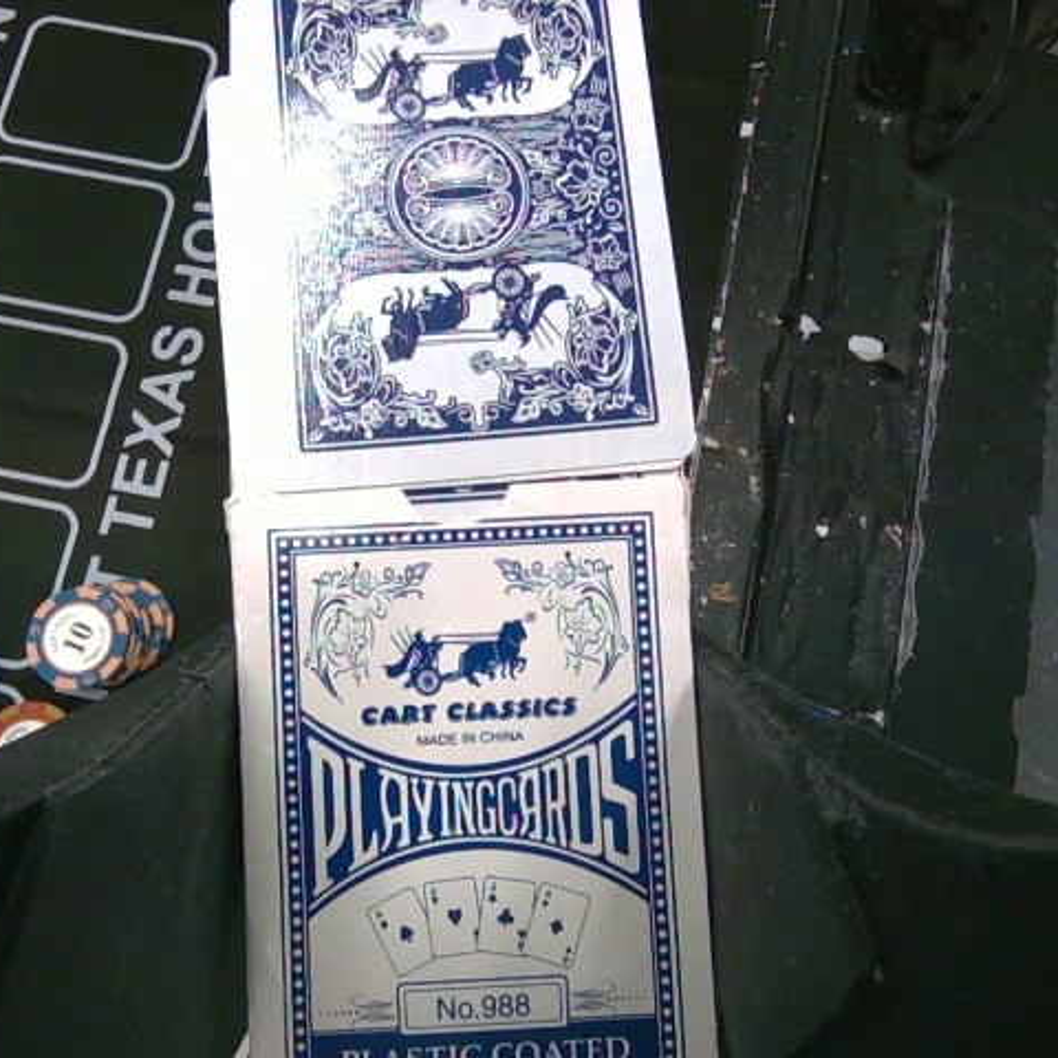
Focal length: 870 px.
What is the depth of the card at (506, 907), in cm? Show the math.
Physical size ≈ 1.0 cm
Edges: (502, 954), (510, 879)
Size in pixels = √((510 - 502)² + (954 - 879)²) = 75 px
Depth = focal length · physical size / size in pixels = 870 · 1.0 / 75 = 11.6 cm
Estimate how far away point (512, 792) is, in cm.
11.6
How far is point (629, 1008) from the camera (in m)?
0.044
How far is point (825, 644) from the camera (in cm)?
37.2
